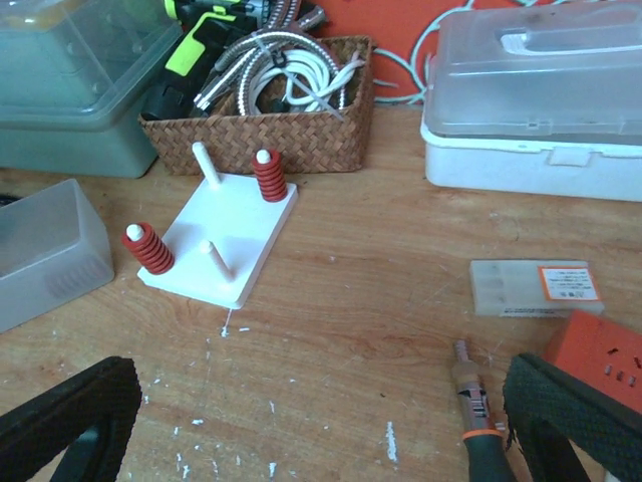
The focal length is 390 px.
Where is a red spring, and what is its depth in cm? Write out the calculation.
Location: (152, 253)
Edges: (137, 259), (159, 239)
Apparent size = √((159 - 137)² + (259 - 239)²) = 30 px
True size ≈ 2.8 cm
Depth = focal length × true size / apparent size = 390 × 2.8 / 30 = 36.4 cm
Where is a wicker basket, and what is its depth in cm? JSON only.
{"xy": [315, 143], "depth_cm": 42.7}
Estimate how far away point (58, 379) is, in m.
0.36
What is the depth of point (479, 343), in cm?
32.3
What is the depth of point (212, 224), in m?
0.43
